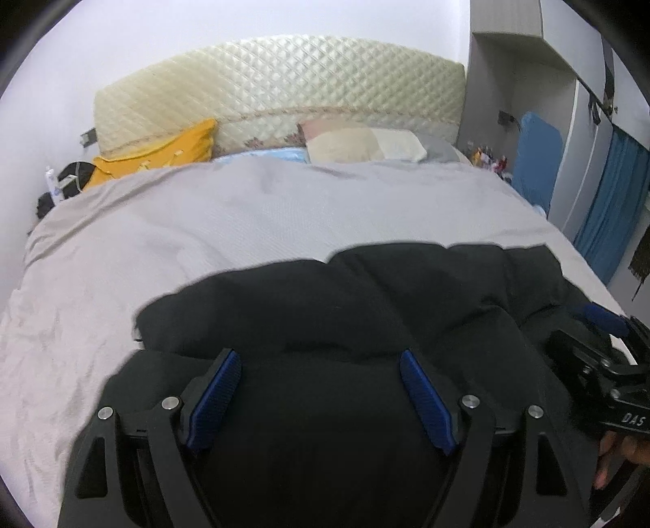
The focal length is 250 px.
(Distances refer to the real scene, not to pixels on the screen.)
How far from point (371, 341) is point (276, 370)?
1.82 inches

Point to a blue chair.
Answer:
[536, 157]

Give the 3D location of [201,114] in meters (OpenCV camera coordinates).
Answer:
(-0.483, -0.673, 0.742)

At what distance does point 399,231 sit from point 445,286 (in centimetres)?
33.2

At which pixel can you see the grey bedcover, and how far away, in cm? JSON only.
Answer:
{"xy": [243, 220], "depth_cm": 42.3}

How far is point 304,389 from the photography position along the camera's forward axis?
9.8 centimetres

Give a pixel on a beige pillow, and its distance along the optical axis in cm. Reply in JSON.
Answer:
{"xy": [362, 146], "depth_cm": 70.8}

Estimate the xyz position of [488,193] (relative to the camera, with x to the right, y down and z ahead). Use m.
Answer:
(0.489, -0.266, 0.581)

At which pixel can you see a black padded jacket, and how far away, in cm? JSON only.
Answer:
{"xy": [345, 309], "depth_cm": 11.6}

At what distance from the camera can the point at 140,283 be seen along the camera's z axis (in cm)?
30.9

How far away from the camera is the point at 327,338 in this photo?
0.373ft

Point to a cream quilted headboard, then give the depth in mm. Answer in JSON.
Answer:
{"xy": [280, 90], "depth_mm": 753}

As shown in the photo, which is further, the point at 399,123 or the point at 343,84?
the point at 399,123

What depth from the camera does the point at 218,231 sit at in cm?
39.8

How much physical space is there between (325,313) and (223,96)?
3.392 ft

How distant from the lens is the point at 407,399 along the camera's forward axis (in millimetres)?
91

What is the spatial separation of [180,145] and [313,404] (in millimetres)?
941

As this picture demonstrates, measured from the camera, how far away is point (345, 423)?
8.3cm

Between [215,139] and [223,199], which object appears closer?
[223,199]

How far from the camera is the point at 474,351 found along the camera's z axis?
0.344 feet

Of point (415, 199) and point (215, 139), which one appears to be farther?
point (215, 139)

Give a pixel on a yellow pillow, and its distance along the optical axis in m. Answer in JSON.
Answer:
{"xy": [157, 154], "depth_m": 0.678}

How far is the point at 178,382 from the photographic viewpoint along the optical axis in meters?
0.092
